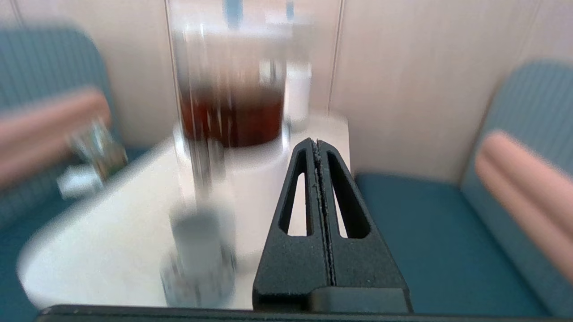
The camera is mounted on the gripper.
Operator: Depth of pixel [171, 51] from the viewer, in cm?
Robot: About 146.8 centimeters
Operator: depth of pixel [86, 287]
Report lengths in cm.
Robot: About 50.9 centimeters
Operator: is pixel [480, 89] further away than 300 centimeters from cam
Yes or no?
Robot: No
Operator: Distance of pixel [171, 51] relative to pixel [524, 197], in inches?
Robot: About 64.0 inches
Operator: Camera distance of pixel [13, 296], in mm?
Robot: About 824 millimeters
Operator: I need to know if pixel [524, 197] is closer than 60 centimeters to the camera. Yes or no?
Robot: No
